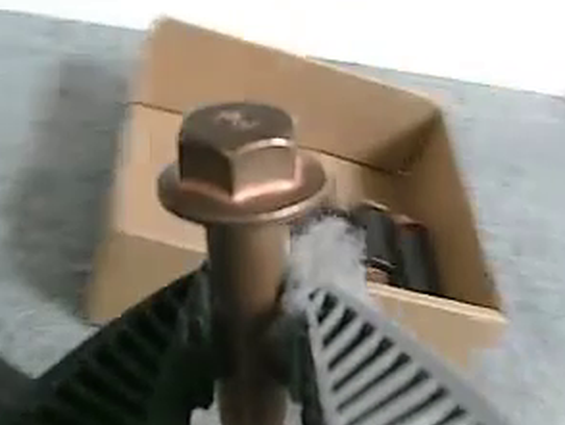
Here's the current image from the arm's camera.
What's the camera depth reading for the spot at pixel [354, 204]?
1: 75.0 centimetres
2: 44.1 centimetres
-> 2: 44.1 centimetres
I want to know how far the spot at pixel [29, 68] is from the spot at pixel [489, 335].
1: 37.2 centimetres
2: 25.4 centimetres
3: 17.3 centimetres
-> 2: 25.4 centimetres
Say the depth of the spot at pixel [462, 145].
1: 53.6 centimetres
2: 30.2 centimetres
-> 1: 53.6 centimetres
the depth at the spot at pixel [527, 49]?
1: 58.4 centimetres
2: 27.5 centimetres
-> 1: 58.4 centimetres
I need the actual distance from the spot at pixel [206, 12] to the spot at pixel [354, 204], not the on-screen one.
1: 10.1 centimetres
2: 14.4 centimetres
-> 2: 14.4 centimetres
